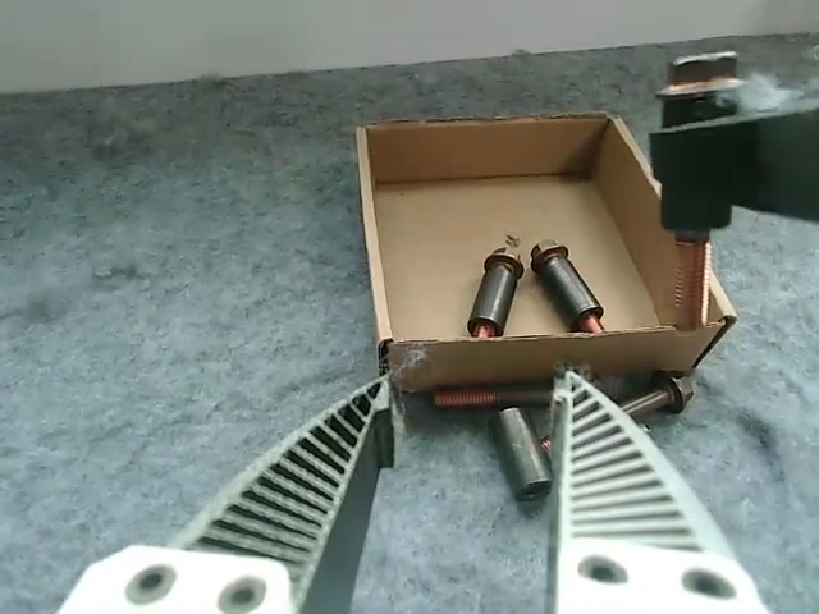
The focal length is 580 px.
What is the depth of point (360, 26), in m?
0.434
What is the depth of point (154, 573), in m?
0.075
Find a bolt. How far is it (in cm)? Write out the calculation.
Pixel: (553, 267)
Edge pixels: (552, 297), (582, 279)
Span in the image = sqrt((582 - 552)**2 + (297 - 279)**2) = 35 px
Real span ~ 1.7 cm
Depth = focal length * real span / span in the image = 580 * 1.7 / 35 = 28.2 cm
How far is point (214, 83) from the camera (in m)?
0.429
